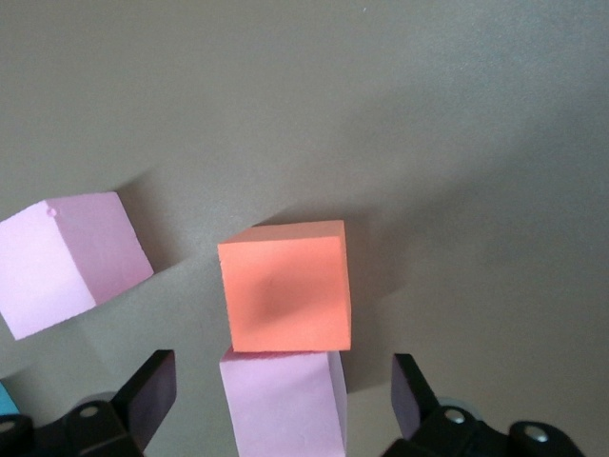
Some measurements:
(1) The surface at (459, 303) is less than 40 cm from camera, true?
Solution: Yes.
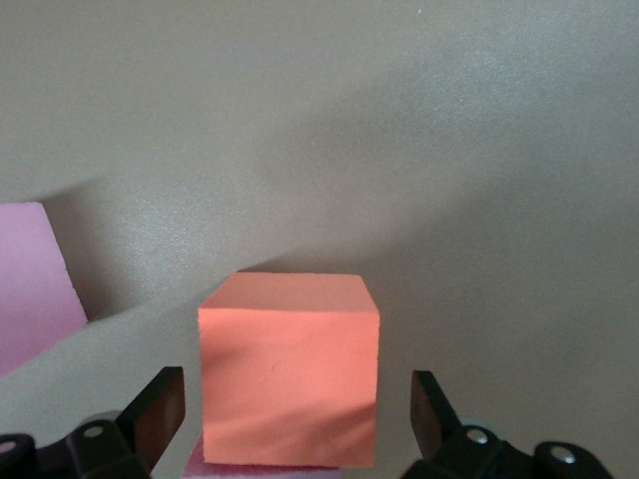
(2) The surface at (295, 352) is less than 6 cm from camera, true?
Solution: No.
